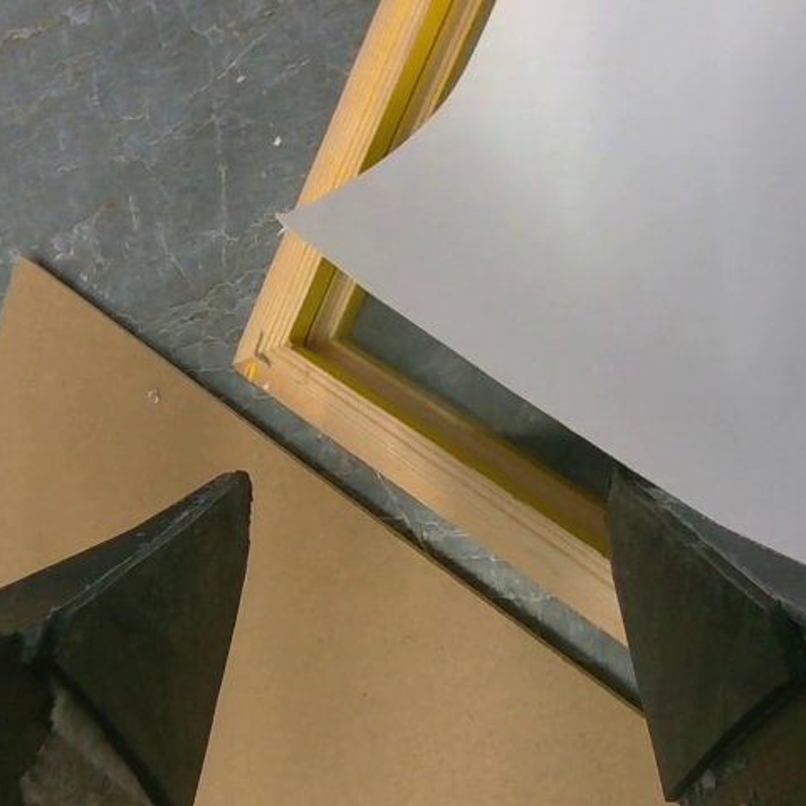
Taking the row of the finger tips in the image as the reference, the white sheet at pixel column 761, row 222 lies above it.
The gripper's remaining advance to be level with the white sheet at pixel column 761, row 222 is 53 millimeters.
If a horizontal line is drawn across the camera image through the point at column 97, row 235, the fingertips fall below it.
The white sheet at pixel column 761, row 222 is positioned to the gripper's right.
